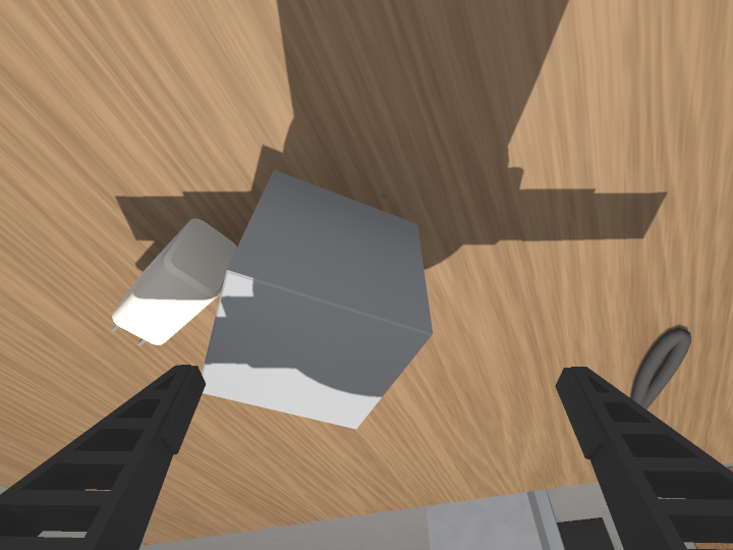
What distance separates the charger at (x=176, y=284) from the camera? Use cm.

It's roughly 14 cm from the lens.

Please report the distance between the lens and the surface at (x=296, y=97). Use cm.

Maybe 13 cm.

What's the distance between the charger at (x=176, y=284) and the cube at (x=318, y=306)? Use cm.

Around 7 cm, point to point.

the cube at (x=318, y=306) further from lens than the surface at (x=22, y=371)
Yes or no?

No

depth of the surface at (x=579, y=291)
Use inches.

7 in, roughly.

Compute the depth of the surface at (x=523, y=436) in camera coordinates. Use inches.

Maybe 11 in.

